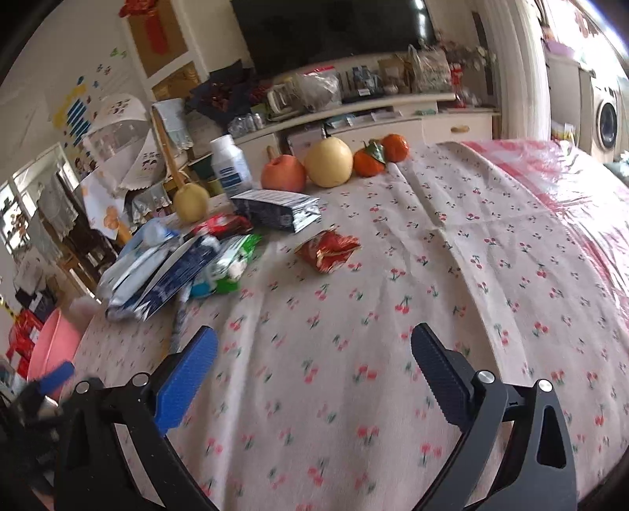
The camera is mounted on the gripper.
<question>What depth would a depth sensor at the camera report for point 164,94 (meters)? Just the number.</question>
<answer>1.204</answer>
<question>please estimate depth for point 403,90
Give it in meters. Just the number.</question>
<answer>1.157</answer>
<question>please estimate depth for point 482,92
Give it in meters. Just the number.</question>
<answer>1.096</answer>
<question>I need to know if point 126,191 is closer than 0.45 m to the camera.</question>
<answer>No.</answer>
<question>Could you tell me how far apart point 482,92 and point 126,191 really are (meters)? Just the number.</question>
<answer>2.494</answer>
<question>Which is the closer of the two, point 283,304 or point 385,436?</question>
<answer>point 385,436</answer>
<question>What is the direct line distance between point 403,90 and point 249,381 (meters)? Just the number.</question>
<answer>1.623</answer>
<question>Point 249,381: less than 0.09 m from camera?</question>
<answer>No.</answer>
